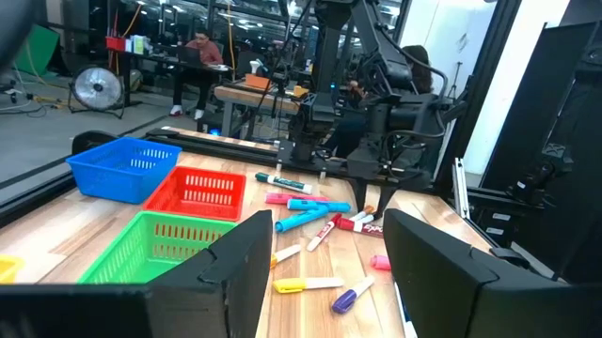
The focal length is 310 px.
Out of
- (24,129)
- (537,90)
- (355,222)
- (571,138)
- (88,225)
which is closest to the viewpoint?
(88,225)

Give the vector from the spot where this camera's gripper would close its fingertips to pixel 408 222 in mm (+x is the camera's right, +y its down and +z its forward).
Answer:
(22, -4, -17)

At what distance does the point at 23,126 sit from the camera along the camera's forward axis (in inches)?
115.38

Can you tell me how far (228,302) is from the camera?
61mm

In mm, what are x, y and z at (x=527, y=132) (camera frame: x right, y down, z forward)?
(1879, -329, 2528)

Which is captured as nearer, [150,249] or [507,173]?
[150,249]

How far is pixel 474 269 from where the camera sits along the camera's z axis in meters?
0.06

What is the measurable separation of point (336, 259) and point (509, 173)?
2843 mm

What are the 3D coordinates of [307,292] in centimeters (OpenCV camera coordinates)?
(0.5, 14.2, 35.7)

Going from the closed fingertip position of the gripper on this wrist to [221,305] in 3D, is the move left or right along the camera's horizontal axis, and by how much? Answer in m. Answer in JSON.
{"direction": "left", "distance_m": 0.026}

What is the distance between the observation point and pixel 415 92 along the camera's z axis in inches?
20.54

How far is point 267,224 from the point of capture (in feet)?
0.30

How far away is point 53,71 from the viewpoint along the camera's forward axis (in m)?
3.93

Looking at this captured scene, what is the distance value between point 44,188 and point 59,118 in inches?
148.16

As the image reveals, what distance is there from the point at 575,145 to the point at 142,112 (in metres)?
4.54

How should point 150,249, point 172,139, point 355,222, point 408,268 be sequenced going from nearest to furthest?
point 408,268 < point 150,249 < point 355,222 < point 172,139

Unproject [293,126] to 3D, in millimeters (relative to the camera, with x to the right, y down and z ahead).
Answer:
(-24, -112, 745)

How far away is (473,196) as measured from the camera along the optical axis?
2.484ft

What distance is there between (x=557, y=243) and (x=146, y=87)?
15.940ft

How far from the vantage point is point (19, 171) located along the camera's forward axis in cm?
211.3

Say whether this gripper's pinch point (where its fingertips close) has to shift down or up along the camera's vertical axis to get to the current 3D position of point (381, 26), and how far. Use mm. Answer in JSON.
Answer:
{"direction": "up", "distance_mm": 284}

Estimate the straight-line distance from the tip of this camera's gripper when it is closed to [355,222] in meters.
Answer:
0.42

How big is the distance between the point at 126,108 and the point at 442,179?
435.2 cm

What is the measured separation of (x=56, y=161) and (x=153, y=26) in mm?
2113

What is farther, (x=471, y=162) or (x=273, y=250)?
(x=471, y=162)

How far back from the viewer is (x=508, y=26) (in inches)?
25.25

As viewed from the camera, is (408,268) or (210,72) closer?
(408,268)
